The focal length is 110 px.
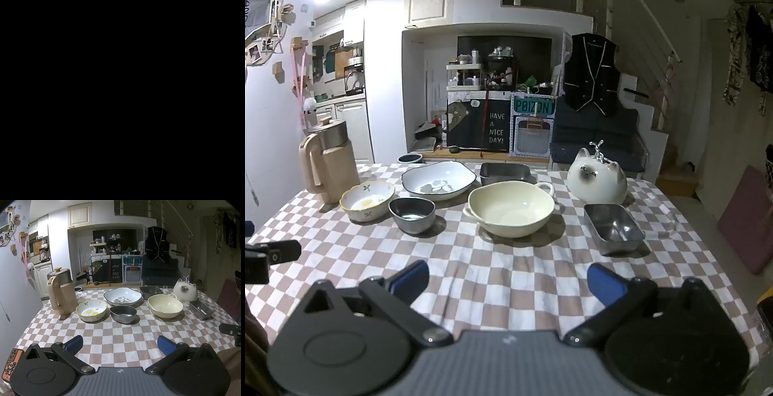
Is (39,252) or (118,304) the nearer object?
(118,304)

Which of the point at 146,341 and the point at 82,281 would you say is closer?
the point at 146,341

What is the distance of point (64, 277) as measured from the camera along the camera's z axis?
18.33 inches

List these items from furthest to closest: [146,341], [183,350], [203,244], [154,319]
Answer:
[203,244] > [154,319] > [146,341] > [183,350]

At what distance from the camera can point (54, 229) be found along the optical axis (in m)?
1.489

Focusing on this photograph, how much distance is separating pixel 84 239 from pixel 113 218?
0.901m

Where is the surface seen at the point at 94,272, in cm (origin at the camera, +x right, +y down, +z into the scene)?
(-52.9, -76.6, 219.8)

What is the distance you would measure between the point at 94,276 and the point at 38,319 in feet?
6.237

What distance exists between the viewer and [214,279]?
2.008 metres

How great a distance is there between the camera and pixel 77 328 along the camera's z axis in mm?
450

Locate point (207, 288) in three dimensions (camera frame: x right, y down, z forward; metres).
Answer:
(2.386, -0.599, 2.354)

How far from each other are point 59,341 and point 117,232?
243.2 cm

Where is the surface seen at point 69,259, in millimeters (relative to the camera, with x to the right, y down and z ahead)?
(-981, -985, 1875)

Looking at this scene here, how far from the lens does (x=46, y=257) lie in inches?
81.96

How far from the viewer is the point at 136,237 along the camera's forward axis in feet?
6.917

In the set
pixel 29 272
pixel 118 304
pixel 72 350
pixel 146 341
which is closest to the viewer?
pixel 72 350

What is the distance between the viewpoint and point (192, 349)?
3.32 inches

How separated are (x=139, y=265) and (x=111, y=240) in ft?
2.520

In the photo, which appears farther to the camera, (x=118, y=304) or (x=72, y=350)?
(x=118, y=304)

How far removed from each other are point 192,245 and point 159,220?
1011mm

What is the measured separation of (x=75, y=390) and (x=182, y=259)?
263.7 cm

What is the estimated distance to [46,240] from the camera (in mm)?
1798

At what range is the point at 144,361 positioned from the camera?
1.015 ft
